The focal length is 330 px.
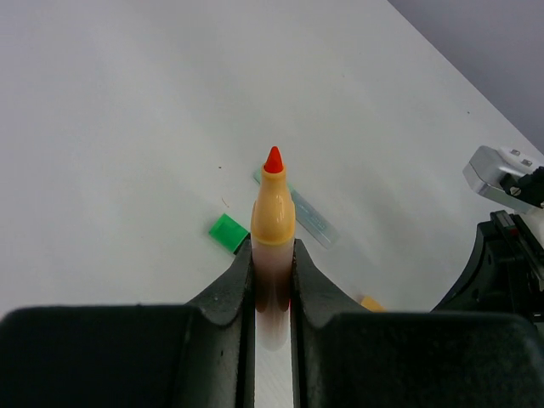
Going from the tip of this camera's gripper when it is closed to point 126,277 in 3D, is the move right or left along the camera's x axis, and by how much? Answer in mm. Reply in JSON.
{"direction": "left", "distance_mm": 130}

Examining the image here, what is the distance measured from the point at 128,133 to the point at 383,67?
443 millimetres

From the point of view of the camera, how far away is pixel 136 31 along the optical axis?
44.1 cm

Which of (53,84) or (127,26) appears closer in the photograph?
(53,84)

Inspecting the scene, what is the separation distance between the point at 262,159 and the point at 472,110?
1.454ft

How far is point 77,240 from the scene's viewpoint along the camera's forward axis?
292 millimetres

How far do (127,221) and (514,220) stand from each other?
326 mm

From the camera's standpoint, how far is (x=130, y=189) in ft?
1.082

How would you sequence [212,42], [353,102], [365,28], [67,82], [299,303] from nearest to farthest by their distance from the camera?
[299,303]
[67,82]
[212,42]
[353,102]
[365,28]

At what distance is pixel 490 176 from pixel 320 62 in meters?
0.391

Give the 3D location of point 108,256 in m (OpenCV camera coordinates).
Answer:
(-0.150, 0.045, 0.293)

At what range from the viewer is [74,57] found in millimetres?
389

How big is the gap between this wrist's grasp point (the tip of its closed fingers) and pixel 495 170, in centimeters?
15.5

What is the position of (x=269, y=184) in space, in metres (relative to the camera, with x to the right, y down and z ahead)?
(-0.002, -0.006, 0.096)

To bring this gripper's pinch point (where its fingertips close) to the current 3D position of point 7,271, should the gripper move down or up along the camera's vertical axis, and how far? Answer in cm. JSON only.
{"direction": "down", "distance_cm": 3.5}

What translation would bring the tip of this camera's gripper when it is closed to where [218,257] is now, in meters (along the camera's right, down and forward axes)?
(-0.055, 0.032, 0.175)

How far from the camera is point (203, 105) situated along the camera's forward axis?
41.2 centimetres

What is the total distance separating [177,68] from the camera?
429mm

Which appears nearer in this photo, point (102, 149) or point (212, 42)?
point (102, 149)

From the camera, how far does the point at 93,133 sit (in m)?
0.348

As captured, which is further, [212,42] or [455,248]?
[212,42]

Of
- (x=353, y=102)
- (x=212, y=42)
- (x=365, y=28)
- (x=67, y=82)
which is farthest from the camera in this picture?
(x=365, y=28)

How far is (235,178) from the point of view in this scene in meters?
0.374

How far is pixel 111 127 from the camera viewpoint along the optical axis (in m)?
0.358

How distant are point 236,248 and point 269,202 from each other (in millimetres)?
232

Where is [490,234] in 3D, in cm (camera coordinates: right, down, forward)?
(16.0, 2.2, 24.7)

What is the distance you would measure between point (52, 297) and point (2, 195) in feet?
0.350
